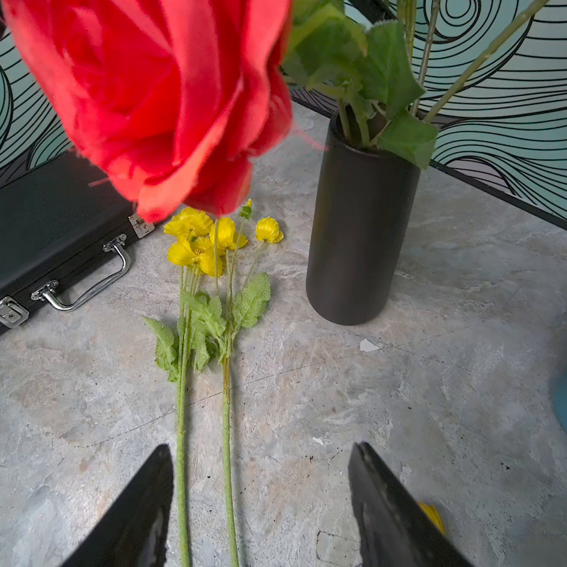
Q: How far does the hand need to go straight ahead to be even with the shiny metal handle (centimeters)? Roughly is fine. Just the number.
A: 30
Q: Give the two-axis move, ignoring depth, that centers the gripper on the black vase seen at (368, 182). Give it in centimeters. Roughly is fine. Just the number. Count left and up as positive.
A: [-8, 4]
Q: Determine if the end effector, advanced 42 cm along its pointing direction, would still be short of the black vase. (Y/N)
A: N
Q: how far left or right do the fingers have to go to be in line with the shiny metal handle
Give it in centimeters. Roughly is fine. Just the number. Count left as positive.
A: 28
